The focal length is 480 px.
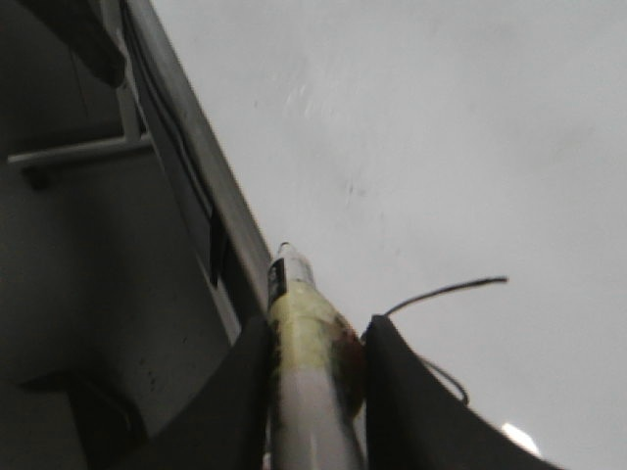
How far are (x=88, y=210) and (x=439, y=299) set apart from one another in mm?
1231

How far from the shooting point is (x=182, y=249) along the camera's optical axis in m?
1.27

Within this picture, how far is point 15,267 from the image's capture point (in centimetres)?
118.4

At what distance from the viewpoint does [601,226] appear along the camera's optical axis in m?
0.22

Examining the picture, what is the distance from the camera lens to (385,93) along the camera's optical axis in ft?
0.93

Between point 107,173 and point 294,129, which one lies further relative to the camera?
point 107,173

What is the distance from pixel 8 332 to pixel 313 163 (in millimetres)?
1123

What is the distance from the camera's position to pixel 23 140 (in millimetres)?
1206

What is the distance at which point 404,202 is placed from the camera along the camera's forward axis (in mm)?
263

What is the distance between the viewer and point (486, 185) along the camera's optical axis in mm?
246

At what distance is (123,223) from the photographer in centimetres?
127.3

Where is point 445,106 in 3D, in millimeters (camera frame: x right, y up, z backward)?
(70, 65, -265)

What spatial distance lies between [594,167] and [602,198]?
1.5 cm

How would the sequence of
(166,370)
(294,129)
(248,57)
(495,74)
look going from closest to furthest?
1. (495,74)
2. (294,129)
3. (248,57)
4. (166,370)

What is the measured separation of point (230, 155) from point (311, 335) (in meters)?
0.24

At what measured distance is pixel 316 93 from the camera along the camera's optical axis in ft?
1.00

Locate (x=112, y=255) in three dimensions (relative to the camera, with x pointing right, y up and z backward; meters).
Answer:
(-0.525, -0.078, -1.234)

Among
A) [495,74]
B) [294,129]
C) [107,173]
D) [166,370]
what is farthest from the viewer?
[107,173]

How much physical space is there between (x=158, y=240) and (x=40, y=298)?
0.30 meters

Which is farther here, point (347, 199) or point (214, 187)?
point (214, 187)

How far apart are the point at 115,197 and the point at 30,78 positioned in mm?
358

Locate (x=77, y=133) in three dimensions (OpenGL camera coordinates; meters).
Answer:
(-0.619, 0.235, -1.249)

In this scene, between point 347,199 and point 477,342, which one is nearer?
point 477,342
